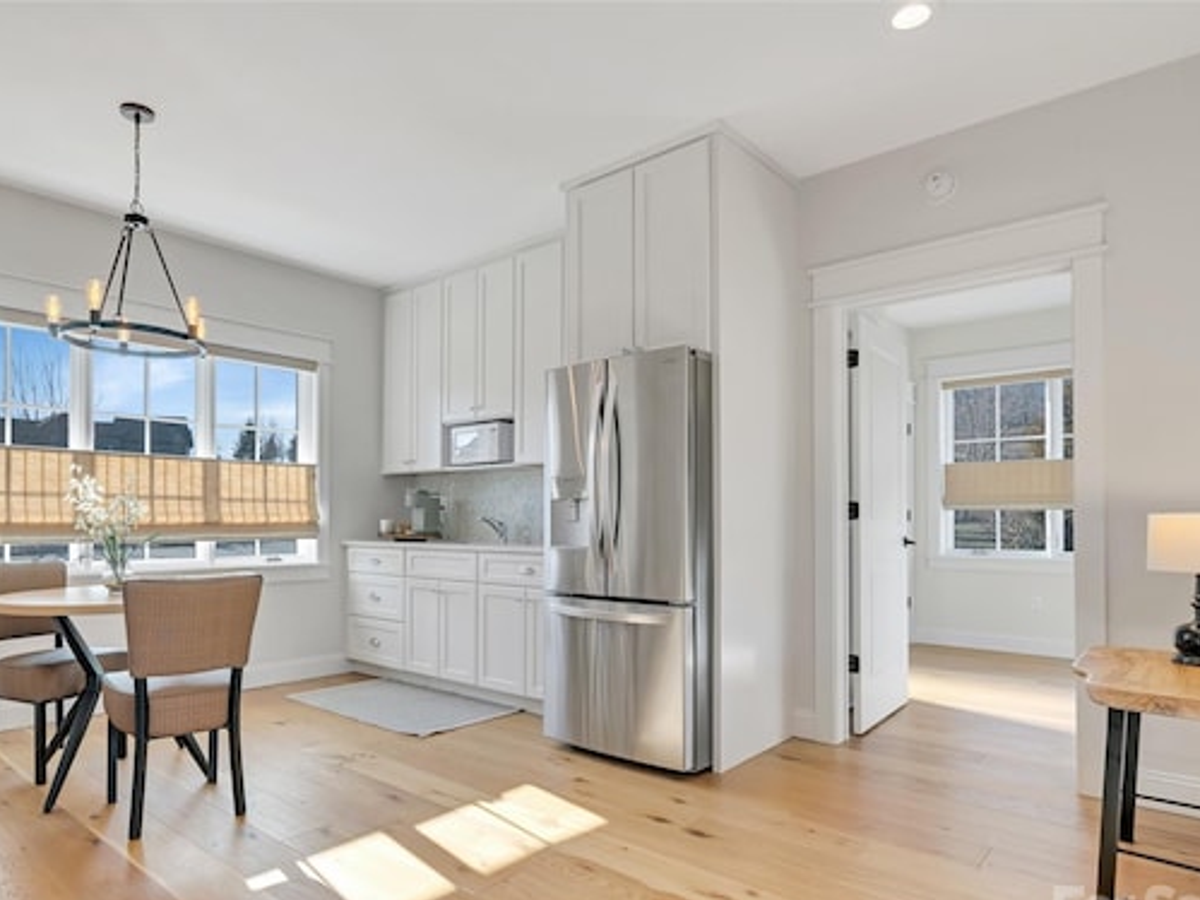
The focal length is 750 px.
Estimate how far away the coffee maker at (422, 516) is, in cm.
539.8
